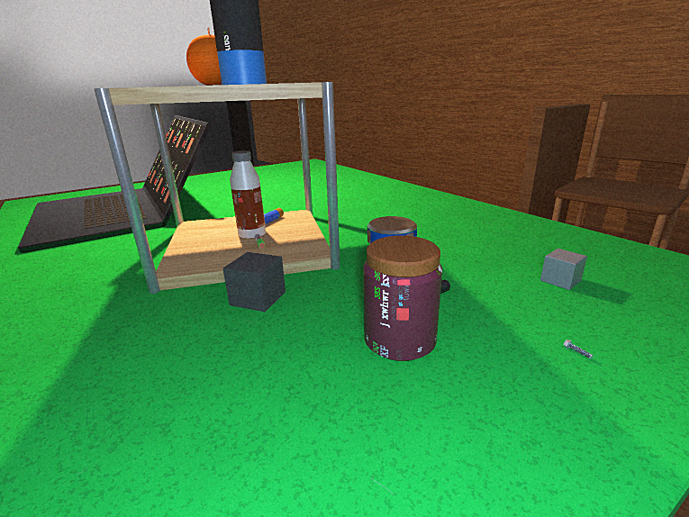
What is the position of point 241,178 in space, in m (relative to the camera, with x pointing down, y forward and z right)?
(-0.128, 0.619, -0.165)

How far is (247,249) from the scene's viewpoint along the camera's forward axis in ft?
2.016

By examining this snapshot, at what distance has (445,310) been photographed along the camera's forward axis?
0.464 metres

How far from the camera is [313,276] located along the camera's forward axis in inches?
21.99

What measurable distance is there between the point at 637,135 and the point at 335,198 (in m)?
1.913

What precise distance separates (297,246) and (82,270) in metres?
0.335

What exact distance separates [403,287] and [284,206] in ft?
1.967

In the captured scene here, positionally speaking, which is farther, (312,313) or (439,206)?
(439,206)

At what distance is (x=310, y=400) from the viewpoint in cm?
33.7

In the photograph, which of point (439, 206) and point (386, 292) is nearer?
point (386, 292)

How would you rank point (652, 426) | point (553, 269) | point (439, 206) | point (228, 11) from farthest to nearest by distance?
point (439, 206), point (553, 269), point (228, 11), point (652, 426)

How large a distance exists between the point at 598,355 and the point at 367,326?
23.1 centimetres

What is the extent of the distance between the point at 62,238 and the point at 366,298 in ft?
2.074

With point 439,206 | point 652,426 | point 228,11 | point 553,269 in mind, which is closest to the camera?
point 652,426

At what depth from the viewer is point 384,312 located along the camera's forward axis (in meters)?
0.358

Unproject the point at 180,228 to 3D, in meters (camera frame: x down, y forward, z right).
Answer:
(-0.056, 0.717, -0.305)

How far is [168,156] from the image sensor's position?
69.8 cm

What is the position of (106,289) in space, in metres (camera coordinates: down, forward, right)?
(0.044, 0.540, -0.333)

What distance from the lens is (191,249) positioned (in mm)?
621

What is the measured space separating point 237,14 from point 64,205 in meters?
0.709

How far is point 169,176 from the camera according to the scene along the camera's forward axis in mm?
708

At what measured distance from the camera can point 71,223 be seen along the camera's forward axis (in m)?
0.779
